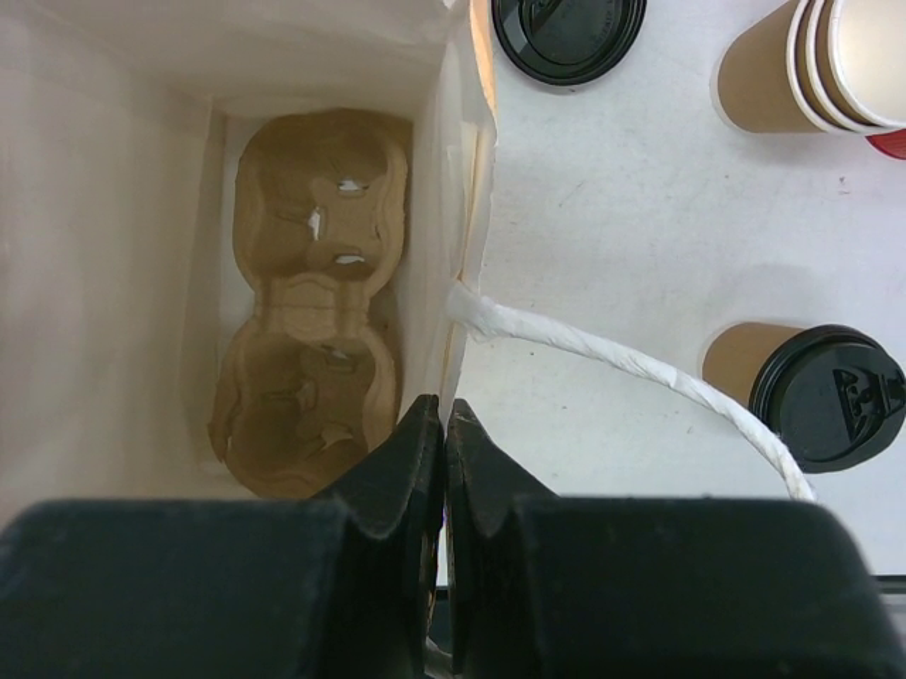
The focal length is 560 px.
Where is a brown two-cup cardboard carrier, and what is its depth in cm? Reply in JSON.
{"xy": [310, 299], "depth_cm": 29.8}
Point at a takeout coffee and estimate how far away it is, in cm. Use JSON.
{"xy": [817, 396], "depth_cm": 31.3}
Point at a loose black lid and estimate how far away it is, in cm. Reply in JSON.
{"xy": [565, 33], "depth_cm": 33.7}
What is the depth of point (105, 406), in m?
0.255
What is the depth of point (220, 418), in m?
0.305
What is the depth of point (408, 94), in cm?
24.9
